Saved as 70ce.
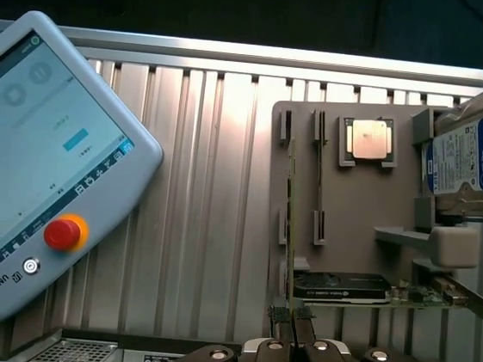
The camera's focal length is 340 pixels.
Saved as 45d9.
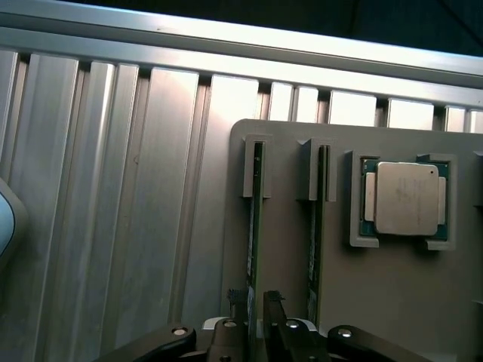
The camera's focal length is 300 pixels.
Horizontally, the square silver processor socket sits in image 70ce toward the right.
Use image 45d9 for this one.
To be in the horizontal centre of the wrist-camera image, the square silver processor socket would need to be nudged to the left.
